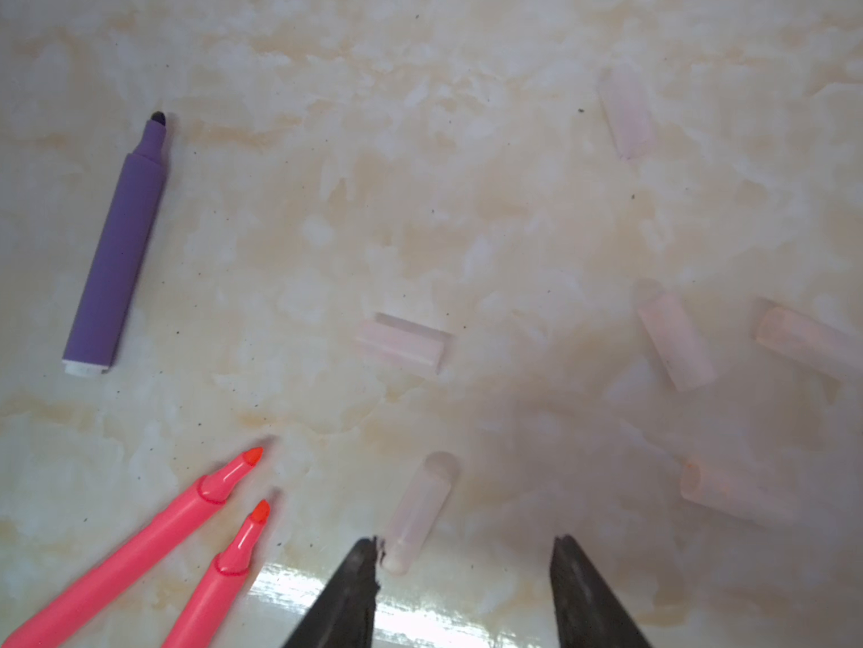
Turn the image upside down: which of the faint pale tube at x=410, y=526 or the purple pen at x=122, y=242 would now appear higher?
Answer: The faint pale tube
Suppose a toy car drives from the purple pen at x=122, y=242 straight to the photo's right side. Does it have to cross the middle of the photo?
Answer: Yes
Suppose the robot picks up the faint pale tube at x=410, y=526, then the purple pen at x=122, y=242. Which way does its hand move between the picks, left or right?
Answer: Left
